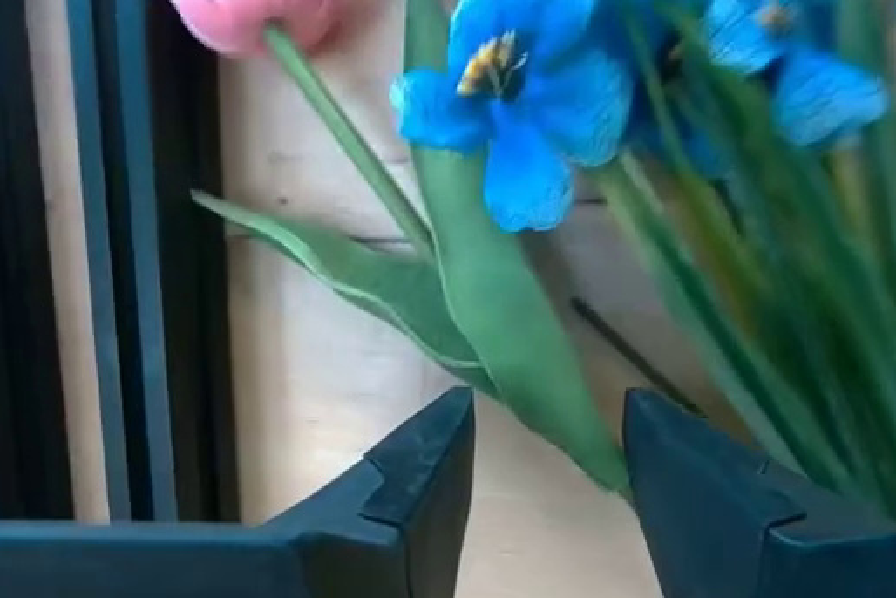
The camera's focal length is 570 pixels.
Would swinging the camera left bring the thin green stem at column 288, row 54 closer to the middle of the image?
A: no
B: yes
B: yes
If the arm jogs its gripper a bit to the left in the camera image, does that move it away from or toward the thin green stem at column 288, row 54?
A: toward
B: away from
A: toward
